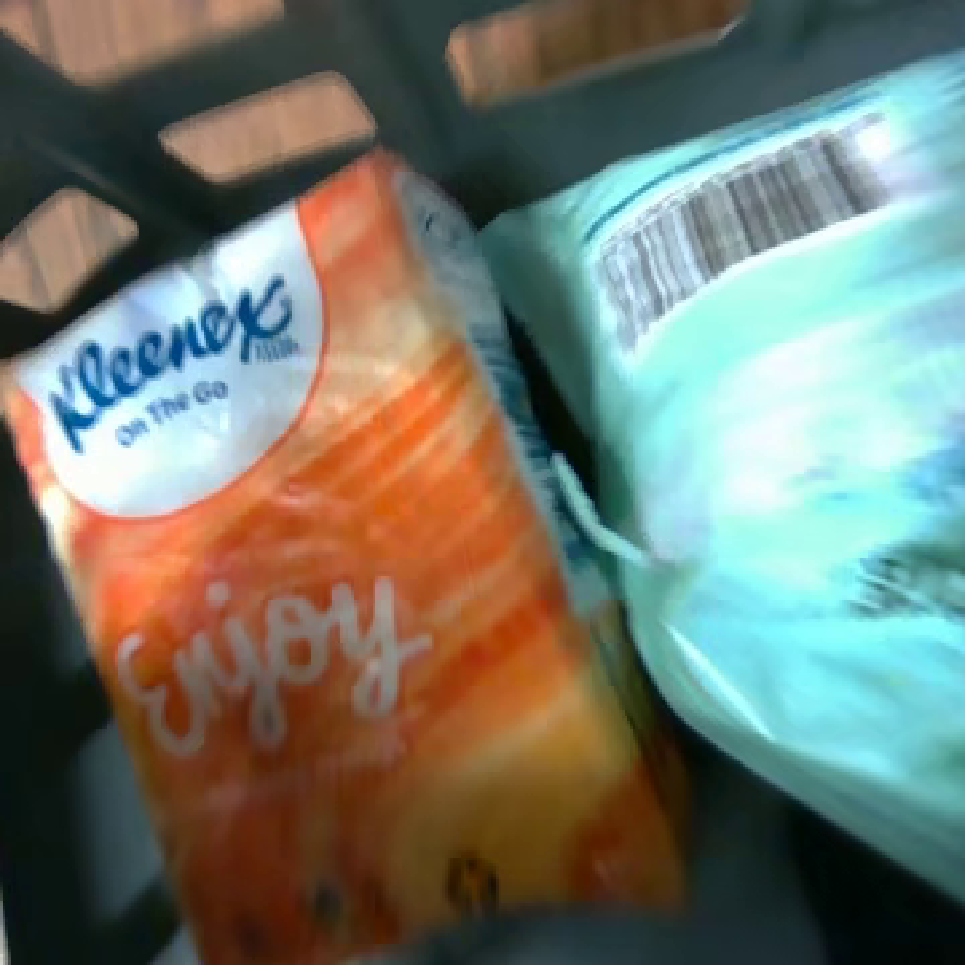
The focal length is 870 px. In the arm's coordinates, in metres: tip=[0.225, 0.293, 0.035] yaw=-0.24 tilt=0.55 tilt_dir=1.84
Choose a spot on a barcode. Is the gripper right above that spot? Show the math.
Barcode: pixel (808, 186)
Spot straight below the gripper: (375, 792)
Gap right in the picture ≈ 0.042 m
Gap up in the picture ≈ 0.058 m
Picture right, in the arm's axes = (cos(yaw), sin(yaw)) = (cos(-0.24), sin(-0.24)) = (0.971, -0.238)
Picture up, in the arm's axes = (-sin(yaw), cos(yaw)) = (0.238, 0.971)
Move = gap right * picture right + gap up * picture up = 0.042 * (0.971, -0.238) + 0.058 * (0.238, 0.971) = (0.055, 0.046) m
Goal = tip + move = (0.225, 0.293) + (0.055, 0.046) = (0.280, 0.339) m
Length of the move = sqrt(0.055^2 + 0.046^2) = 0.072 m
Lined up (within 0.02 m)? 0.072 >= 0.02, so no
